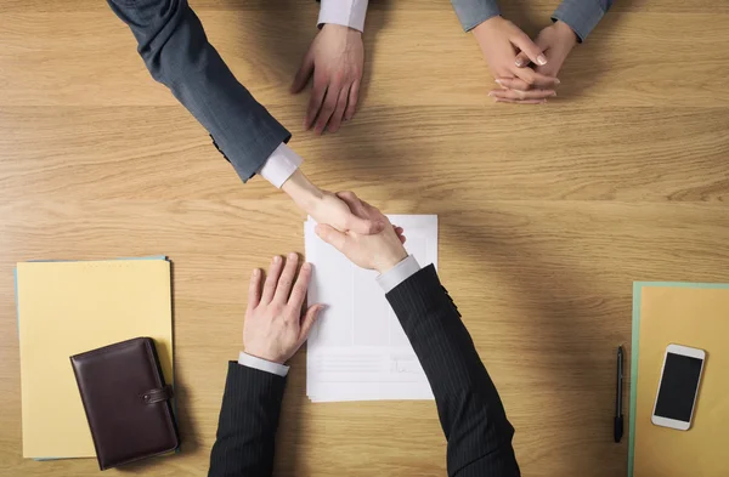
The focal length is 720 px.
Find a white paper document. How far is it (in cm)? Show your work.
Location: (362, 324)
Opposite edges: (355, 399), (389, 215)
Size in the image = √((389 − 355)² + (399 − 215)²) = 187 px
True size ≈ 29.9 cm
Distance = focal length × true size / size in the image = 720 × 29.9 / 187 = 115.1 cm
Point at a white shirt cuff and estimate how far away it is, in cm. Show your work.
Location: (263, 364)
Opposite edges: (238, 357), (287, 372)
Size in the image = √((287 − 238)² + (372 − 357)²) = 51 px
True size ≈ 7.8 cm
Distance = focal length × true size / size in the image = 720 × 7.8 / 51 = 110.1 cm
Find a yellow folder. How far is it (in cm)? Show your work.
Location: (80, 328)
Opposite edges: (24, 456), (122, 260)
Size in the image = √((122 − 24)² + (456 − 260)²) = 219 px
True size ≈ 34.6 cm
Distance = focal length × true size / size in the image = 720 × 34.6 / 219 = 113.8 cm
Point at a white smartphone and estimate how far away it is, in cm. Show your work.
Location: (678, 387)
Opposite edges: (670, 426), (687, 346)
Size in the image = √((687 − 670)² + (426 − 346)²) = 82 px
True size ≈ 13.0 cm
Distance = focal length × true size / size in the image = 720 × 13.0 / 82 = 114.1 cm
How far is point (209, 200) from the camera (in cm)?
114.1
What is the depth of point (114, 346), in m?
1.13
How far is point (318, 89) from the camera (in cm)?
112.3
